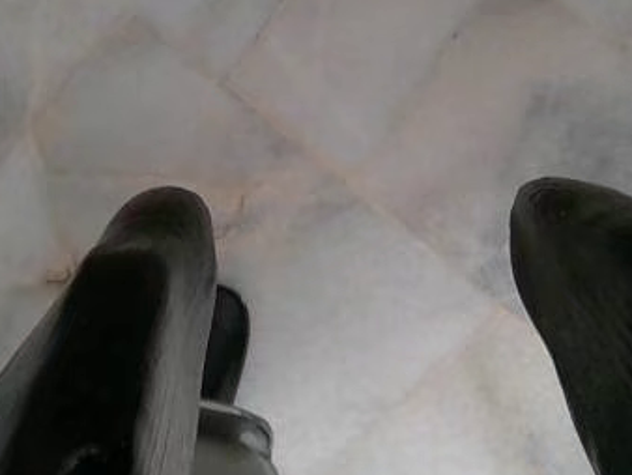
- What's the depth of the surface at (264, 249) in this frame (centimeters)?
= 66.5
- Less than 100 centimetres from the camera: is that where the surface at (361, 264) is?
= Yep
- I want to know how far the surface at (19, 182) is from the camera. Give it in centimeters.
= 65.5
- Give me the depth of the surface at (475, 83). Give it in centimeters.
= 67.2
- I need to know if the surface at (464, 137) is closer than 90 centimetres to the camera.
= Yep
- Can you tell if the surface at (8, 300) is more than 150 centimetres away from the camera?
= Nope
